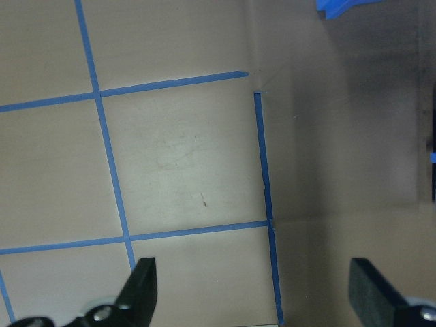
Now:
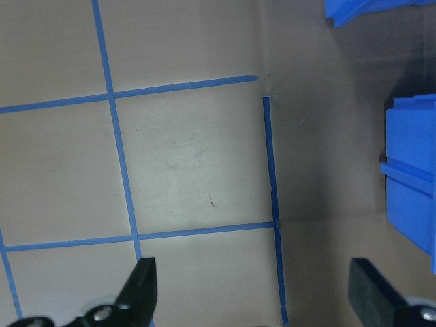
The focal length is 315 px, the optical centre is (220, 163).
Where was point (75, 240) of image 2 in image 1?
[66, 243]
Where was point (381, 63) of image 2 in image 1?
[376, 56]
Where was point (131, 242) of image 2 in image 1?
[123, 243]
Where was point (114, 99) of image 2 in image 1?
[101, 98]
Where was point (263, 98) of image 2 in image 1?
[255, 94]
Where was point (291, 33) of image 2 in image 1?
[282, 26]
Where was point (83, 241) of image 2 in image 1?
[74, 243]
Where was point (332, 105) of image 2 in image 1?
[326, 100]
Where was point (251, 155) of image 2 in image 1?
[243, 153]
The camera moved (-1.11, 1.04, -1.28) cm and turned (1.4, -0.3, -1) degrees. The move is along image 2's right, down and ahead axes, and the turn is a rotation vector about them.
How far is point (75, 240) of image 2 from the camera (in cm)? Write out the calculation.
In image 1: (66, 243)
Lens distortion: small
With the camera's turn undone = (66, 243) rotated by (-1.4, 0.3, 1) degrees = (66, 248)
Disparity in x = 66 - 75 = -9 px, too small to triangulate
Estimated depth ≈ 54.7 cm
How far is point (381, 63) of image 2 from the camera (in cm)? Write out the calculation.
In image 1: (376, 56)
Lens distortion: small
With the camera's turn undone = (376, 56) rotated by (-1.4, 0.3, 1) degrees = (379, 67)
Disparity in y = 67 - 63 = 4 px, too small to triangulate
Estimated depth ≈ 46.8 cm
